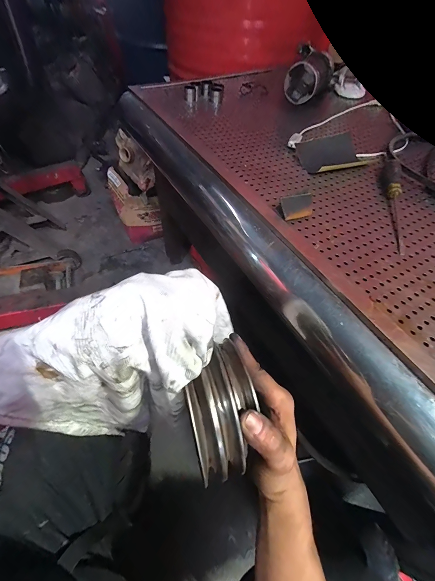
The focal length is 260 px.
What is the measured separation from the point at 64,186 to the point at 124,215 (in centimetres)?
58.2

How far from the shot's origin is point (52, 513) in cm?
34.8

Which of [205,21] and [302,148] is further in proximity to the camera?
[205,21]

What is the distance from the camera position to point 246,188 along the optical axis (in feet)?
1.433

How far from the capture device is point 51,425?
0.289 metres

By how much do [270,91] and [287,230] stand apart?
1.969ft

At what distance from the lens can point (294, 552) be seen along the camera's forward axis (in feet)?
0.740

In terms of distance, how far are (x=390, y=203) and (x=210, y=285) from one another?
1.381ft

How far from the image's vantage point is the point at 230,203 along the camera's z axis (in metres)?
0.434

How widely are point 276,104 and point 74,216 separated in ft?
3.857

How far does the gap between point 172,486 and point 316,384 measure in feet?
1.629

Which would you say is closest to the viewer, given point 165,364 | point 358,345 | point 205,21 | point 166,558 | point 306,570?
point 165,364

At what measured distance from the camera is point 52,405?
270 mm

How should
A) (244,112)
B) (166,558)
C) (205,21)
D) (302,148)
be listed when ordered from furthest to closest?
(205,21) → (244,112) → (166,558) → (302,148)

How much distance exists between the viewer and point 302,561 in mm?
223

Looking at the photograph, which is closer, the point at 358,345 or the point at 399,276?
the point at 358,345

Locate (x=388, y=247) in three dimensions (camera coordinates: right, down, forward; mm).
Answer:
(265, -67, 394)

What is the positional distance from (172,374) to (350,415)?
631 millimetres

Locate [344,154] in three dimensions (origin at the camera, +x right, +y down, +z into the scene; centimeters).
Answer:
(26.9, -28.9, 54.1)

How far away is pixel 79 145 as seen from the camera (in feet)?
5.315

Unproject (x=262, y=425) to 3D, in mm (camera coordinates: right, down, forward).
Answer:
(36, 107, 201)

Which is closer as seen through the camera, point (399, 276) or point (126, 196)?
point (399, 276)

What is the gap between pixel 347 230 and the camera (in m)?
0.409
